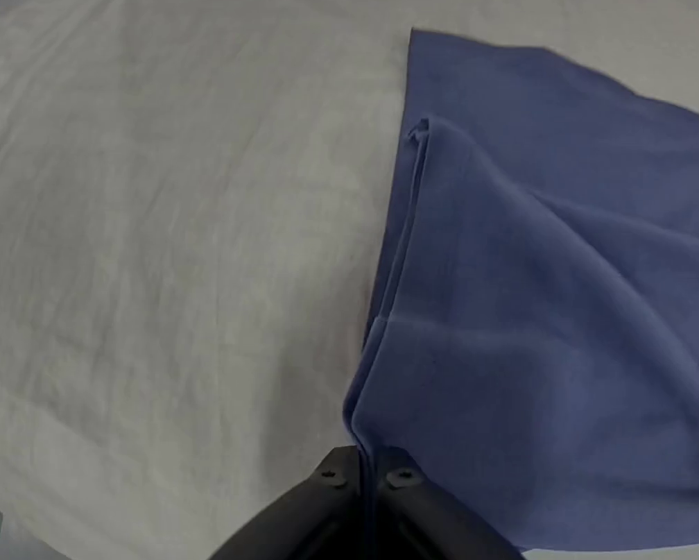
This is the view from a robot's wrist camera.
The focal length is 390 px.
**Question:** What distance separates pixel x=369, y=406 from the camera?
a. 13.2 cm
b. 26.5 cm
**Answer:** a. 13.2 cm

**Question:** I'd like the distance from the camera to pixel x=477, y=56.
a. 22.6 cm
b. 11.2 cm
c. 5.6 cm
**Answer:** a. 22.6 cm

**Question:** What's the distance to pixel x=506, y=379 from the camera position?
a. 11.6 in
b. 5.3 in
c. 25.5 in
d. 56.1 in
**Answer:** b. 5.3 in

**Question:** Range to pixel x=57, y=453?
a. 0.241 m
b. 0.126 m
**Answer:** b. 0.126 m

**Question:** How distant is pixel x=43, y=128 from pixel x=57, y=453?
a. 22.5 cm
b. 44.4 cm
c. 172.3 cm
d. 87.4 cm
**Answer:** a. 22.5 cm

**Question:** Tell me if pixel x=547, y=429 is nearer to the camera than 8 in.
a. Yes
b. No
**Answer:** a. Yes

